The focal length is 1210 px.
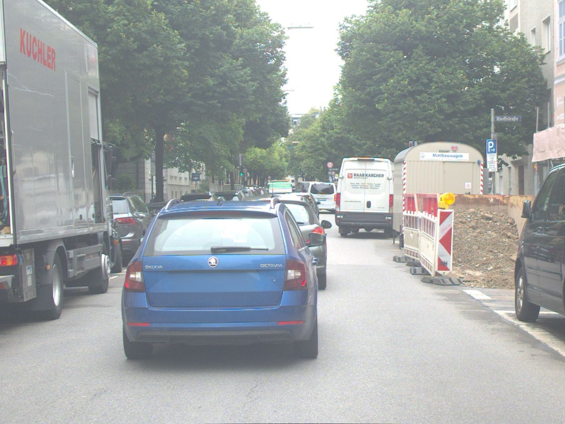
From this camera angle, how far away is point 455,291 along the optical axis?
19.4 meters

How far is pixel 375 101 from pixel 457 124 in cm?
345

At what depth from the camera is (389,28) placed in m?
45.9

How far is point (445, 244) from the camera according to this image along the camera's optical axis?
2064cm

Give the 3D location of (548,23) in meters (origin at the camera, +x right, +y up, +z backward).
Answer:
(10.95, 7.73, -49.78)

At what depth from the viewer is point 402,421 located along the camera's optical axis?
26.4ft

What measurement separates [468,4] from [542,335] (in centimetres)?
3395

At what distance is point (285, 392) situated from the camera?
30.8 ft

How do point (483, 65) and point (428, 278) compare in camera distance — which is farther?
point (483, 65)

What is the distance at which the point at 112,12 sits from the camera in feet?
95.0

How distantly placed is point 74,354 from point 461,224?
33.3 ft

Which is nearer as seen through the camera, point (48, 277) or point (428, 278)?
point (48, 277)

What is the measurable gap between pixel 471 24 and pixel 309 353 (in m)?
36.5

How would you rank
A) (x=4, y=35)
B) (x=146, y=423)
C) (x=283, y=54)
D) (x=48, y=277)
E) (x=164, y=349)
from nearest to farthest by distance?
1. (x=146, y=423)
2. (x=164, y=349)
3. (x=4, y=35)
4. (x=48, y=277)
5. (x=283, y=54)

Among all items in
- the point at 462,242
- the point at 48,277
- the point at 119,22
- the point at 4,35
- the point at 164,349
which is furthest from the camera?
the point at 119,22

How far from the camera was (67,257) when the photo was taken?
50.3 feet

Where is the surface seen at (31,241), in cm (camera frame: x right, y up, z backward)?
(-269, -31, -1299)

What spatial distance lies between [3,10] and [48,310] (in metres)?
3.79

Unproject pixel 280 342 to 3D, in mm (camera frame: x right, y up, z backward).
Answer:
(-14, -1063, -9964)

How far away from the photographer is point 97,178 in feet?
55.7

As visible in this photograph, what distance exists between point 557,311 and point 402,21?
3357cm

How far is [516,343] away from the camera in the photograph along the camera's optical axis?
1260 centimetres

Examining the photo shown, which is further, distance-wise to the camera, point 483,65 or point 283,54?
point 483,65
